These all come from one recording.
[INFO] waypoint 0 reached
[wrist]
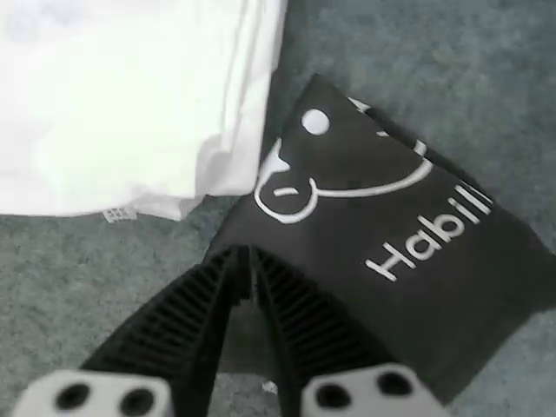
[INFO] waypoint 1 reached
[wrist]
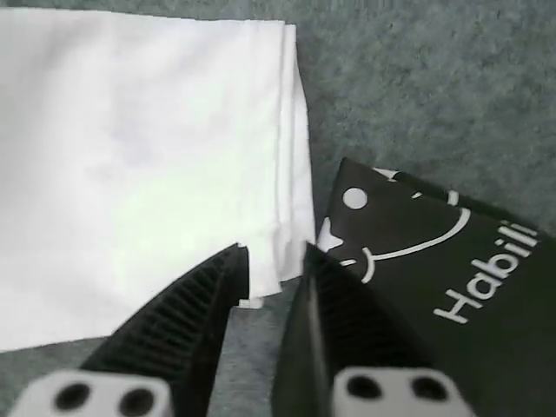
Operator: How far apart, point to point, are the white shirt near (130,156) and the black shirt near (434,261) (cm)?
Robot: 15.9 cm
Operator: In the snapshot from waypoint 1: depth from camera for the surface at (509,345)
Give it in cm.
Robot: 21.4 cm
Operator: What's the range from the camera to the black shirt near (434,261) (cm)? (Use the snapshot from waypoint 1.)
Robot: 19.8 cm
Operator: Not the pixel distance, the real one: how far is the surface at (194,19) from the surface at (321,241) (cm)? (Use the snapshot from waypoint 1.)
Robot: 12.2 cm
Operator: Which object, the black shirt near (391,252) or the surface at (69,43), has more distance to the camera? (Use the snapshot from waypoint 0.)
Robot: The black shirt near (391,252)
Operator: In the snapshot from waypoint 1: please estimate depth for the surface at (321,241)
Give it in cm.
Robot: 19.6 cm
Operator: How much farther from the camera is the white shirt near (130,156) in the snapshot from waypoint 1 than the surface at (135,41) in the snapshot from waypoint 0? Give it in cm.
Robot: 3.8 cm
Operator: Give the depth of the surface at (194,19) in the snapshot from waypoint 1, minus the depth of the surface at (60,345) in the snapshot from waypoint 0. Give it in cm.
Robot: -3.0 cm
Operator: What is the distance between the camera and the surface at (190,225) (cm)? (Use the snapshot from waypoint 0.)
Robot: 19.8 cm
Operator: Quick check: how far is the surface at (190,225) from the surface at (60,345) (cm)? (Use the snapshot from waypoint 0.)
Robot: 10.1 cm
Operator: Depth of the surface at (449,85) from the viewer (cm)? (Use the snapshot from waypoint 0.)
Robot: 18.7 cm
